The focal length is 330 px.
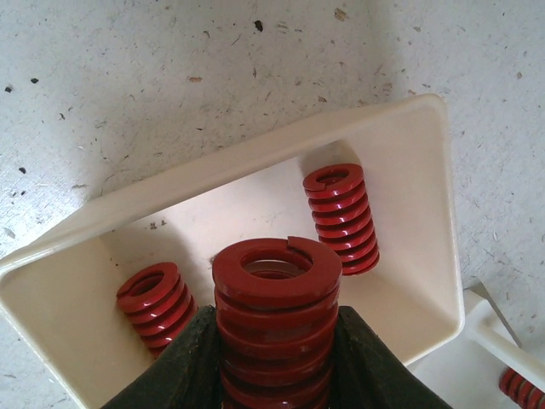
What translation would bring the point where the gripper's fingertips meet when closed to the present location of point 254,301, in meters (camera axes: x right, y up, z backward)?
(-0.006, 0.013, 0.023)

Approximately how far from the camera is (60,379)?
9.5 centimetres

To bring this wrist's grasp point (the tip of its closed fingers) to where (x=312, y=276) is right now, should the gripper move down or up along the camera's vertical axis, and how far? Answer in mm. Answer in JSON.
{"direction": "up", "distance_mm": 17}

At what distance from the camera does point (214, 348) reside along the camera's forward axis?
75mm

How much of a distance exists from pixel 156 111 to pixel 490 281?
0.265m

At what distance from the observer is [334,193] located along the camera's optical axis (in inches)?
6.03

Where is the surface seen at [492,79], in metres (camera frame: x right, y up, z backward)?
(0.132, 0.079, -0.201)

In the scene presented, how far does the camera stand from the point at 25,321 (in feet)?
0.292

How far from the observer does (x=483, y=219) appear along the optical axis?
0.235 m

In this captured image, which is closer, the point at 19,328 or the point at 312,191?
the point at 19,328

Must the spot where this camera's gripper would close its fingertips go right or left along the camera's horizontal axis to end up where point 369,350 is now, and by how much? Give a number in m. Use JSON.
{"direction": "right", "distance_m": 0.017}

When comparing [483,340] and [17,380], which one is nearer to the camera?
[17,380]

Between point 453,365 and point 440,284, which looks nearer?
point 440,284

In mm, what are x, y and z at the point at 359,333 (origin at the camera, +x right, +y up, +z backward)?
(18, -27, -71)

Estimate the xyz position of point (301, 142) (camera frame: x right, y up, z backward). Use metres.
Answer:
(0.007, 0.020, -0.099)

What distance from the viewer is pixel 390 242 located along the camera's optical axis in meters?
0.169

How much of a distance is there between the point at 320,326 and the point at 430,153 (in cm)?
7.8

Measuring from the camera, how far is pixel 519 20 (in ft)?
0.639

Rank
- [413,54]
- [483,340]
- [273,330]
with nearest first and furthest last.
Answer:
[273,330] → [413,54] → [483,340]

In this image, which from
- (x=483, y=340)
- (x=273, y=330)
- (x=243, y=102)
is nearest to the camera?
(x=273, y=330)

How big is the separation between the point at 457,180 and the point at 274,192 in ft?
0.420

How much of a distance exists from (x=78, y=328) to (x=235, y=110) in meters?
0.110

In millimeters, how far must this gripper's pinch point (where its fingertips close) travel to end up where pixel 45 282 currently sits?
75

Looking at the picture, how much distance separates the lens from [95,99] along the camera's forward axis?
13.8 cm

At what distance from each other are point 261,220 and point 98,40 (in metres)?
0.106

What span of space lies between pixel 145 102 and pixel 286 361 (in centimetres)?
12.2

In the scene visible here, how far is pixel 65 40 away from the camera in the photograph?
0.129m
